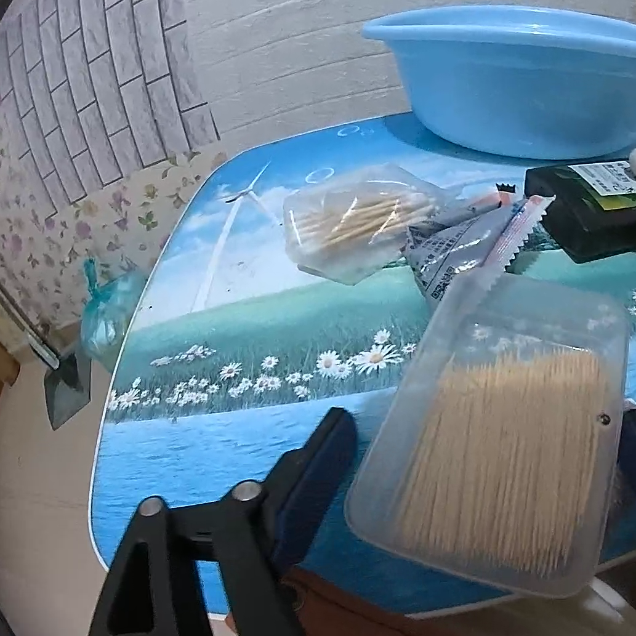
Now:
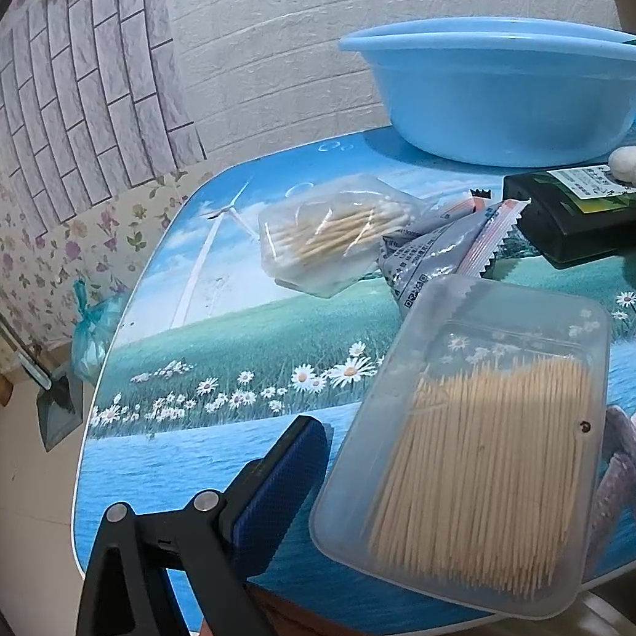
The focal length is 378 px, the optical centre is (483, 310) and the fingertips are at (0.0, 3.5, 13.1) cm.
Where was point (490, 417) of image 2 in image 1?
[512, 405]
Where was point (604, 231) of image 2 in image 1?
[623, 228]
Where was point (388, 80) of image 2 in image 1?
[409, 69]
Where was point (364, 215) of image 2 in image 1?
[390, 204]
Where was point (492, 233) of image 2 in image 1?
[518, 228]
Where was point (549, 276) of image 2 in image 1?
[569, 270]
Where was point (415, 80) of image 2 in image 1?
[437, 72]
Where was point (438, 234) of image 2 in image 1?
[466, 228]
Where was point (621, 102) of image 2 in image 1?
out of view
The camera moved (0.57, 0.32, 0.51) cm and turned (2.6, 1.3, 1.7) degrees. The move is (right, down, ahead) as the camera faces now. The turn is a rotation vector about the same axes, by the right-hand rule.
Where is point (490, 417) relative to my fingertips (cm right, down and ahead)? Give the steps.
In image 1: (512, 405)
Lens distortion: too large to triangulate
Estimated depth ≈ 11.7 cm
Right of the camera = (x − centre x) × depth ÷ focal length = (490 − 483) × 11.7 ÷ 378 = 0.2 cm
Down from the camera = (y − centre y) × depth ÷ focal length = (417 − 310) × 11.7 ÷ 378 = 3.3 cm
From the fingertips = (right, down, depth) − fingertips = (0.2, 3.3, 11.7) − (0.0, 3.5, 13.1) = (0.2, -0.2, -1.4) cm
Is that point where the fingertips would close? yes
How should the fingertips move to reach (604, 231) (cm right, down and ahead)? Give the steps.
In image 1: (623, 228)
Lens distortion: too large to triangulate
Estimated depth ≈ 16.1 cm
Right of the camera ≈ 5.4 cm
Down from the camera ≈ -3.6 cm
From the fingertips = (right, down, depth) − fingertips = (5.4, -3.6, 16.1) − (0.0, 3.5, 13.1) = (5.4, -7.1, 3.0) cm
Is that point where the fingertips would close? no
